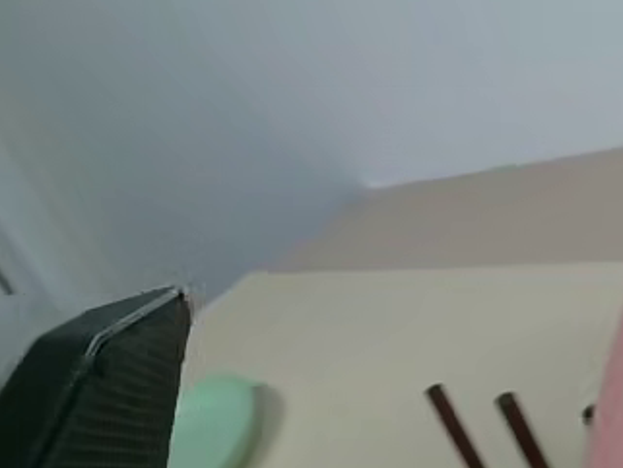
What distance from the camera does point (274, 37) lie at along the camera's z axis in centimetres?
91.1

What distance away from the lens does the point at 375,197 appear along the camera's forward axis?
966 millimetres

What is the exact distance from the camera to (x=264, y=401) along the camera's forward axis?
1.961ft

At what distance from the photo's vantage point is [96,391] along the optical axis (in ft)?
0.239

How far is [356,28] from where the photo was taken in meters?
0.830

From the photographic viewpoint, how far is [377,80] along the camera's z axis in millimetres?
850

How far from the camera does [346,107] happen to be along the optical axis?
2.961 ft

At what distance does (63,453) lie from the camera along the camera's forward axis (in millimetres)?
66
